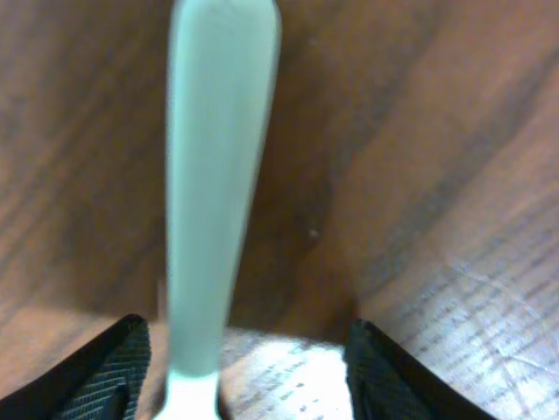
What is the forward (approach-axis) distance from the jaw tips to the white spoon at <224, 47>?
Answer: ~19 millimeters
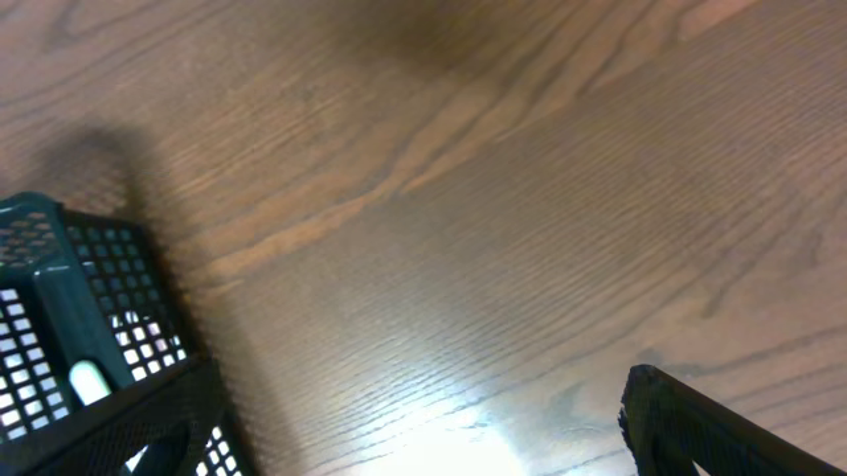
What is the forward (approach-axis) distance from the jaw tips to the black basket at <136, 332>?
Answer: ~153 millimeters
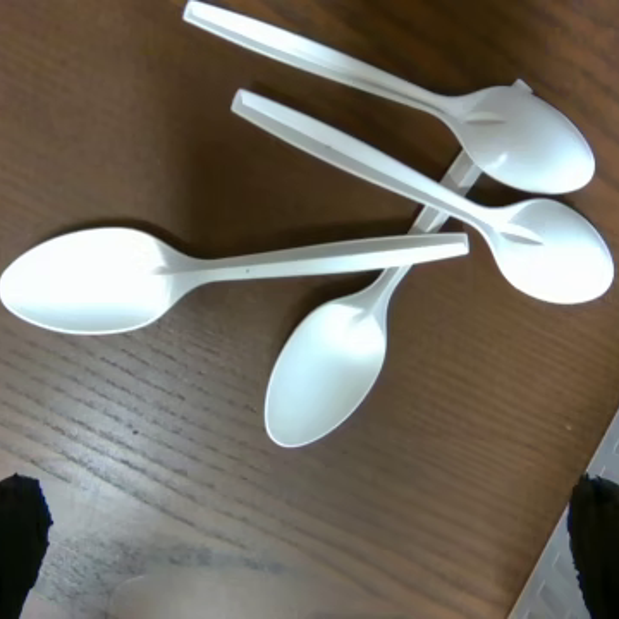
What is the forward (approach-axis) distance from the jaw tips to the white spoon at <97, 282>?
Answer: ~110 millimeters
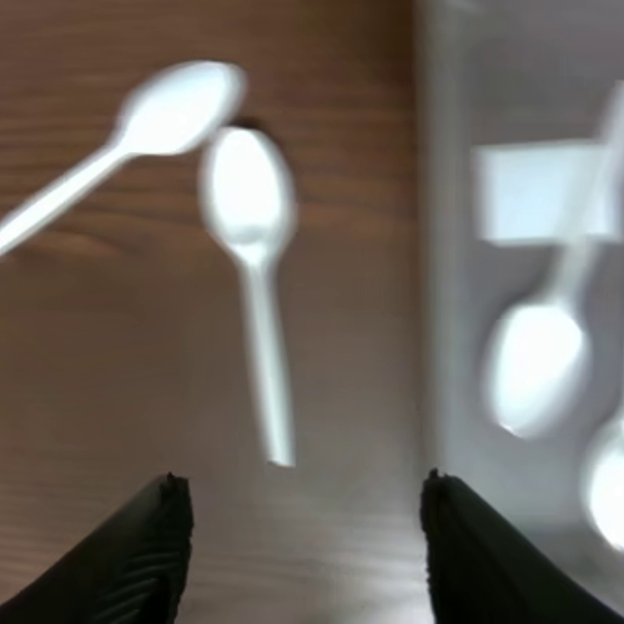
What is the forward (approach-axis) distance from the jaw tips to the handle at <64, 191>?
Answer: ~235 millimeters
